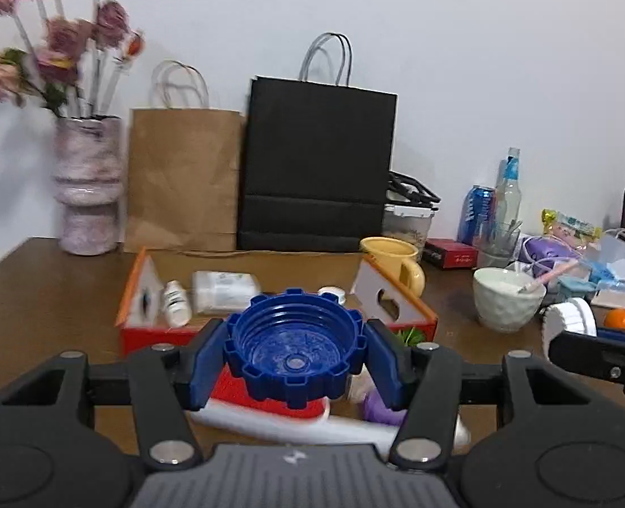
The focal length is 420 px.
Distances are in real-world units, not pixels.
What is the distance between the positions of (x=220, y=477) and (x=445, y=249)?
82.0 cm

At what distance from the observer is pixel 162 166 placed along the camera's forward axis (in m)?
0.702

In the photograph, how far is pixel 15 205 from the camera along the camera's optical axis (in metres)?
0.712

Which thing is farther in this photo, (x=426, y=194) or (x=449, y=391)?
(x=426, y=194)

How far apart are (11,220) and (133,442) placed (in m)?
0.668

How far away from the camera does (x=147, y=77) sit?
0.692 m

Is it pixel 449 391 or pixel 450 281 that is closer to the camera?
pixel 449 391

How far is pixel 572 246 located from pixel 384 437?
0.836 metres

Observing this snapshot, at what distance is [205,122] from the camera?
69.4 centimetres

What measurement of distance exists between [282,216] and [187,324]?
0.283 metres

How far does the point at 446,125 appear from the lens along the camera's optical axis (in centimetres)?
84.5

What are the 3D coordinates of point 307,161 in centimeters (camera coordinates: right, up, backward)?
(-0.8, 15.5, -70.1)

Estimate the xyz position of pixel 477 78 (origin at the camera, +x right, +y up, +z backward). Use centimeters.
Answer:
(36.7, 37.8, -82.1)

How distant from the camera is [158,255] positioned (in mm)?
565

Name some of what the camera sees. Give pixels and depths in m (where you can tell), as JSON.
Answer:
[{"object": "big blue cap", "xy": [295, 351], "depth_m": 0.149}, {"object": "vase", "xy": [88, 187], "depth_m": 0.625}, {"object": "brown tabletop", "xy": [17, 300], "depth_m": 0.483}, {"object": "small white bottle", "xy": [176, 302], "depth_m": 0.507}, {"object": "orange", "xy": [621, 320]}, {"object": "white packet", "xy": [224, 289], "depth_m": 0.533}]

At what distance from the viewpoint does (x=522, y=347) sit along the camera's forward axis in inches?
21.50

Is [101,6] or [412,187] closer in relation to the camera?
[101,6]

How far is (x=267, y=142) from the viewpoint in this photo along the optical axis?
68.0 centimetres
